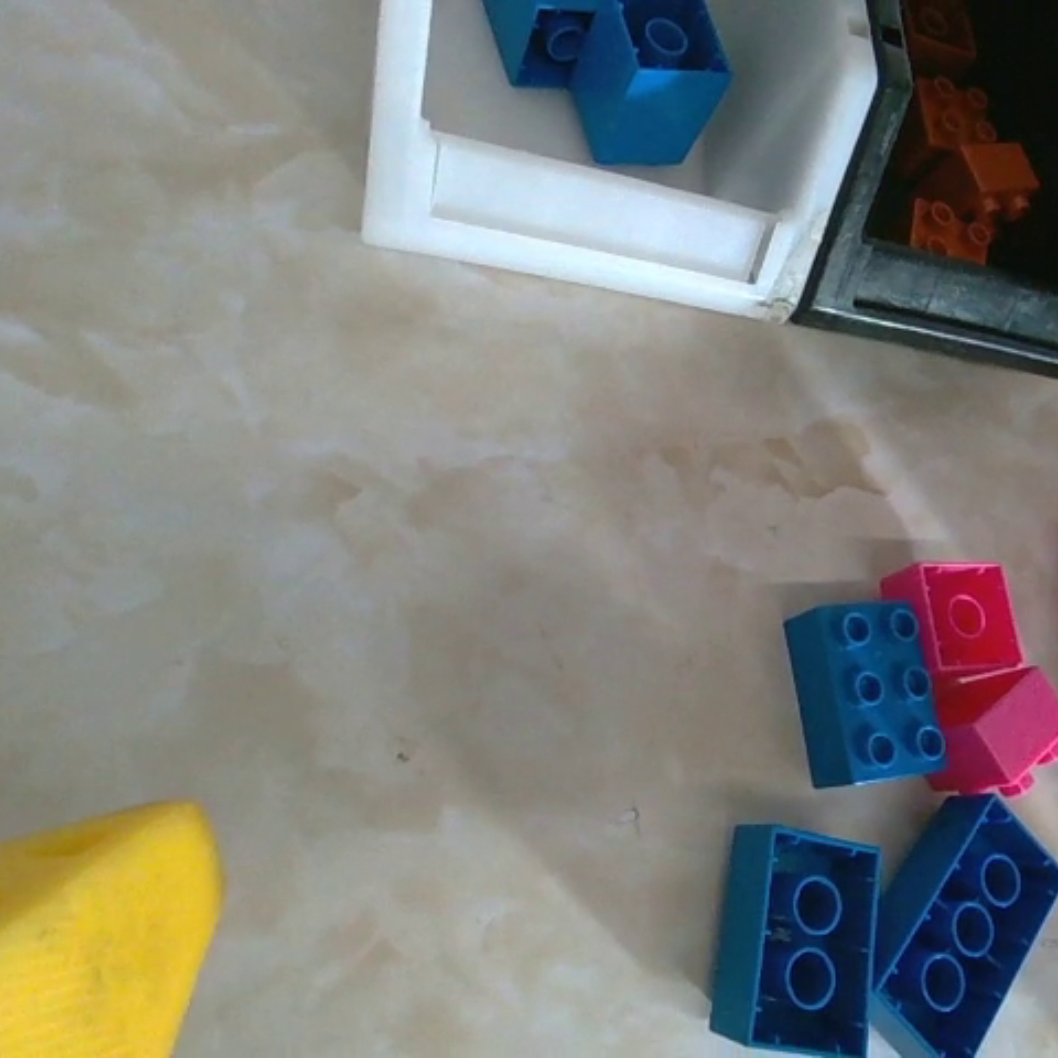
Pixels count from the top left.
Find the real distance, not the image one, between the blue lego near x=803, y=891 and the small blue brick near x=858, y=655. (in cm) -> Roughly 6.2 cm
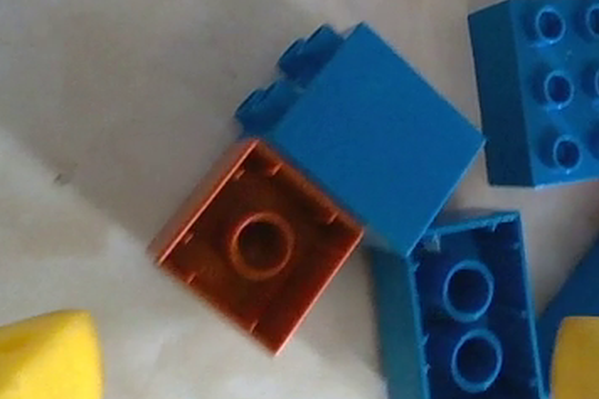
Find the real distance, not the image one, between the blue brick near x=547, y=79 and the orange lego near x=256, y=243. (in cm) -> Roughly 8.0 cm
